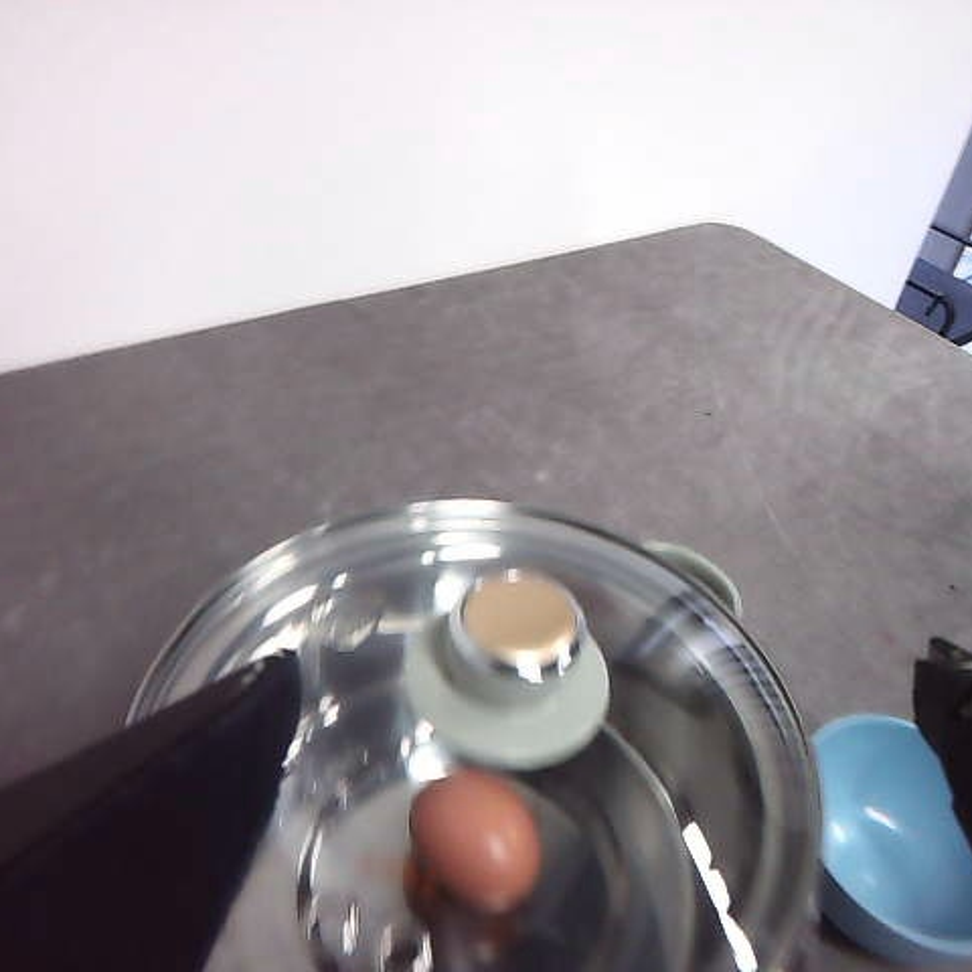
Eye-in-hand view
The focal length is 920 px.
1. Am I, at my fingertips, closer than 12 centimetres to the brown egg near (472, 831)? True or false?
false
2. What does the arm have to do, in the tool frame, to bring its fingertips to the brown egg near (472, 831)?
left: 5.5 centimetres, down: 18.1 centimetres, forward: 17.7 centimetres
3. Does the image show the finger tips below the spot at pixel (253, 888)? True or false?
false
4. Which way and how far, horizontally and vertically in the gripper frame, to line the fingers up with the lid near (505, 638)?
left: 3.5 centimetres, down: 7.9 centimetres
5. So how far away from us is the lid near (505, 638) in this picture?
29.8 centimetres
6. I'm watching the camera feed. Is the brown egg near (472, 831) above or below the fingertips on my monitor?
below
